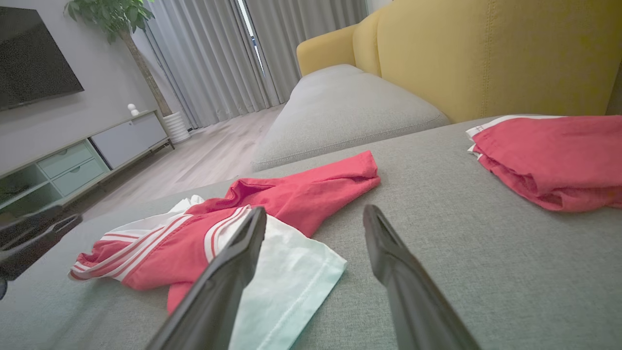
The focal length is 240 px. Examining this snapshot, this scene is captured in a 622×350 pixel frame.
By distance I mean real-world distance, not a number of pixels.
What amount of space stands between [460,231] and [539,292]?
0.07 metres

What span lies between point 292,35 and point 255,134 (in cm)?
172.6

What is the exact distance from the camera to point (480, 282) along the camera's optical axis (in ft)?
0.55

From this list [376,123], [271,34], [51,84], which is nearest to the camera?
[376,123]

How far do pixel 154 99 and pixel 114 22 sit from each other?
0.89m

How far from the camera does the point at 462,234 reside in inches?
8.04

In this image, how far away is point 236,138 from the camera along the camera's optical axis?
2480 mm

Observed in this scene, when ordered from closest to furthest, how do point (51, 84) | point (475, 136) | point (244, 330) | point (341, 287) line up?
point (244, 330) < point (341, 287) < point (475, 136) < point (51, 84)

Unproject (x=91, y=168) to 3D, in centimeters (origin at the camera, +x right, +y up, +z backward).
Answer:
(-178.1, 20.6, -188.3)

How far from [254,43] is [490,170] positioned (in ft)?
12.15

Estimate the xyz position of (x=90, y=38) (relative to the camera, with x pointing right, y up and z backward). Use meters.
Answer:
(-2.343, 1.656, -2.395)

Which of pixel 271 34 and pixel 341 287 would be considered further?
pixel 271 34

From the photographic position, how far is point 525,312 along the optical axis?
14.6cm

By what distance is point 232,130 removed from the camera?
290.7cm

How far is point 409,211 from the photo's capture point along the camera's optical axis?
9.52 inches

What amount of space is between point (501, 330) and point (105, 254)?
1.327 ft

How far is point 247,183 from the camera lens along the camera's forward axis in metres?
0.31

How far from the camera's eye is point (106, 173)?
1996 millimetres

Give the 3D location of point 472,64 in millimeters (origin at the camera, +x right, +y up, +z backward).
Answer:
(345, 278, -501)

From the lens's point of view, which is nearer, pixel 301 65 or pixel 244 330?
pixel 244 330

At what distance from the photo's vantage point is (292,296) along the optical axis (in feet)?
0.61

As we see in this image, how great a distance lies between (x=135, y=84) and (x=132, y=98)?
0.739 ft

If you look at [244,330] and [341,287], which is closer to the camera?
[244,330]
